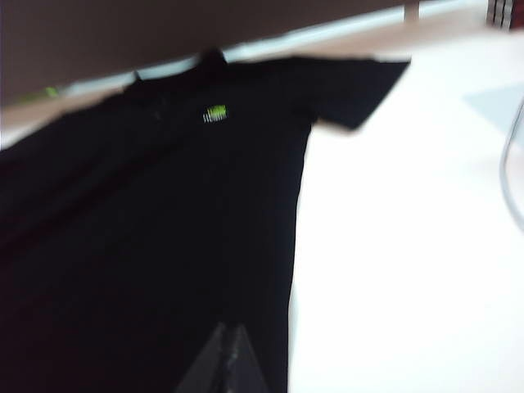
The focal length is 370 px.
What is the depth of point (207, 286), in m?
0.334
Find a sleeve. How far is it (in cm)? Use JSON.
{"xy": [339, 90], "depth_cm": 51.9}
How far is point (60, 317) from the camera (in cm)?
35.3
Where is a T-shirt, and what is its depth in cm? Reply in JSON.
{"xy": [148, 204], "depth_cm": 42.6}
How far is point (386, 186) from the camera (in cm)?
36.8
